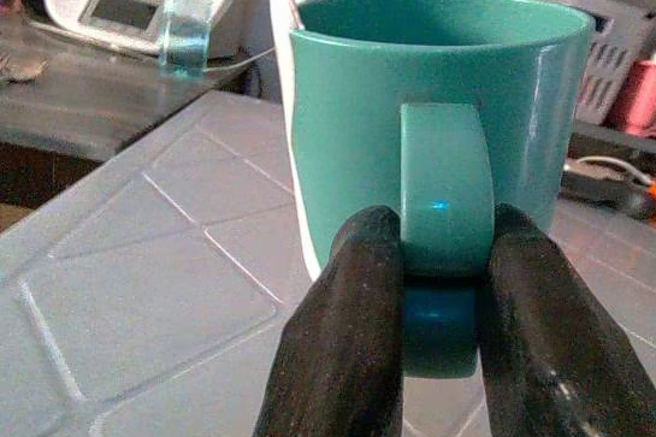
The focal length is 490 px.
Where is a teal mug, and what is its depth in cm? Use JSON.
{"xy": [429, 102], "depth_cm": 9.6}
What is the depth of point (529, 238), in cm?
7.8
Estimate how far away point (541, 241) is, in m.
0.077
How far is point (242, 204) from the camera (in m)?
0.392
